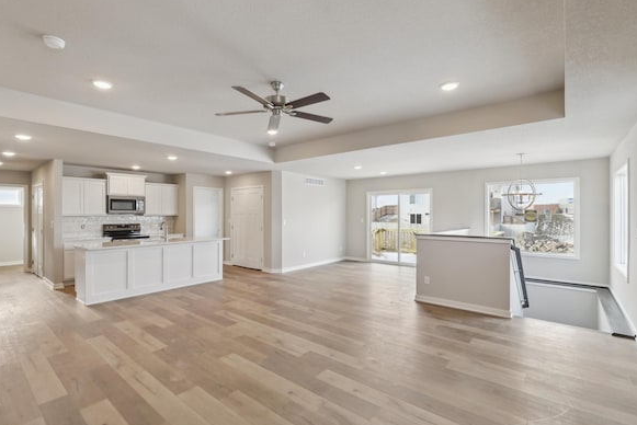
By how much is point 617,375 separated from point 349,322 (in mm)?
2518

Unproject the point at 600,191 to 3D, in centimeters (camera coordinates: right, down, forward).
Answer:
(528, -40, 594)

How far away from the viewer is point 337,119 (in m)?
4.53

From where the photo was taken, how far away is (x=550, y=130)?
406cm

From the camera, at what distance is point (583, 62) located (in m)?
2.24

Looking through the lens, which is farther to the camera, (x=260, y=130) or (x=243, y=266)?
(x=243, y=266)

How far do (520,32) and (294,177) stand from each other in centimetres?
575

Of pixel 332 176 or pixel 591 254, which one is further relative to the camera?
pixel 332 176

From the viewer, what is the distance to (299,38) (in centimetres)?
248

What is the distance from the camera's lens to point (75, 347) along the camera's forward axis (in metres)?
3.10

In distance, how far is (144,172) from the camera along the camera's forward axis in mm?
7767

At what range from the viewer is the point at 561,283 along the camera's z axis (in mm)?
6144

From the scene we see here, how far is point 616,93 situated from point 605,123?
117 cm

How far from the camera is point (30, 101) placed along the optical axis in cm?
342

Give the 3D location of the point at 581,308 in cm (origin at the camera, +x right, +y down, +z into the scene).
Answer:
(471, 172, 561)

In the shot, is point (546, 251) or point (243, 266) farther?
point (243, 266)

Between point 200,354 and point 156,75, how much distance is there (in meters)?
2.82

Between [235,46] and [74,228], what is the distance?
6372mm

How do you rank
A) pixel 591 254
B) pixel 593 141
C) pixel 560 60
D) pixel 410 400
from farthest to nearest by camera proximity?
pixel 591 254 > pixel 593 141 > pixel 560 60 > pixel 410 400

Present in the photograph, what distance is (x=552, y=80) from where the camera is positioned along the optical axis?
10.6 feet

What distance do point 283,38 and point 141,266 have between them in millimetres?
4548

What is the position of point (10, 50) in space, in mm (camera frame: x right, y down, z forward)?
(-2603, -1363, 2559)

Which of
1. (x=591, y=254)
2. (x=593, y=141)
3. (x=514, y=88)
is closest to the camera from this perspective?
(x=514, y=88)
